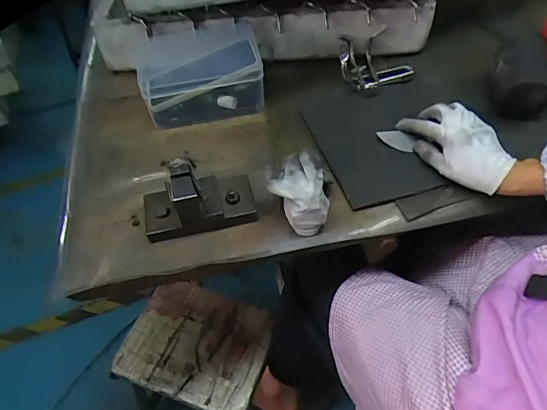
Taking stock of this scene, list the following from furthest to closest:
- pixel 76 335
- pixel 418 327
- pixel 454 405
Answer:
1. pixel 76 335
2. pixel 418 327
3. pixel 454 405

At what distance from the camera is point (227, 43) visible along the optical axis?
67.1 cm

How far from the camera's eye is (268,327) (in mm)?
850

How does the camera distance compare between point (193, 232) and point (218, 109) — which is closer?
point (193, 232)

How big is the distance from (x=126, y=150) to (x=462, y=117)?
46.2cm

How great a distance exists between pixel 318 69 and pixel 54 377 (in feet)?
3.67

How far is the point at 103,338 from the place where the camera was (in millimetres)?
1255

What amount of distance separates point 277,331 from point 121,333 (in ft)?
2.15

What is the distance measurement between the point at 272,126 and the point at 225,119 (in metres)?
0.07

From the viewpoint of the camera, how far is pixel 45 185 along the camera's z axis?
1.43 metres

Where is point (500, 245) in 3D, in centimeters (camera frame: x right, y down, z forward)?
(31.0, 5.5, 58.2)

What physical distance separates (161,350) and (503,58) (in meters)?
0.77

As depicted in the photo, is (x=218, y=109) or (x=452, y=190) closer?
(x=452, y=190)

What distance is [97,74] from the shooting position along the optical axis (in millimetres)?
724

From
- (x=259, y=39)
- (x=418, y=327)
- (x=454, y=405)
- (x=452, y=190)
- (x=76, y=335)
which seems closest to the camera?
(x=454, y=405)

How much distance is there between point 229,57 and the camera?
68.1 cm

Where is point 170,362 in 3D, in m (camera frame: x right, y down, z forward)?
(-0.196, 0.300, 0.814)

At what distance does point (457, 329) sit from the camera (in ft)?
1.56

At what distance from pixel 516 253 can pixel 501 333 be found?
0.648 feet

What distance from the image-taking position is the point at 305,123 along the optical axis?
0.65 meters

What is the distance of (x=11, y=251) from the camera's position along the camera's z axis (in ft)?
4.64

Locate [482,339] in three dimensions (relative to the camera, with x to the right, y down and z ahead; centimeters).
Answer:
(20.2, 13.0, 41.3)

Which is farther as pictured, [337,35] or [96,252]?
[337,35]
